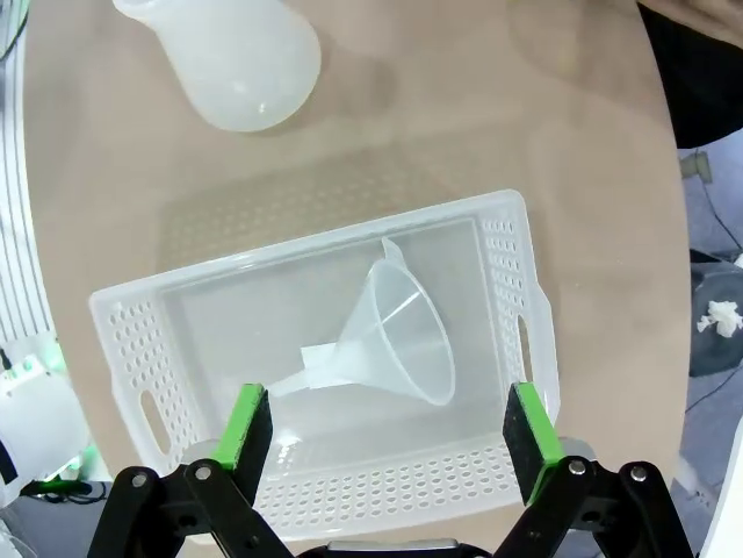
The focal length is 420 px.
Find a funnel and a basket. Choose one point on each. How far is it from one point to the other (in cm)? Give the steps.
Funnel: at (406, 331), depth: about 32.0 cm
Basket: at (511, 249), depth: about 25.1 cm
Gap across the image: about 8.4 cm
Depth gap = 32.0 - 25.1 = 6.9 cm
Straight-line distance = sqrt(gap across the image^2 + depth gap^2) = sqrt(8.4^2 + 6.9^2) = 10.9 cm
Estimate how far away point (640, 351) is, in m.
0.321
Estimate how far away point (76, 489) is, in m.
0.470
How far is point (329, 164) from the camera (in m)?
0.300
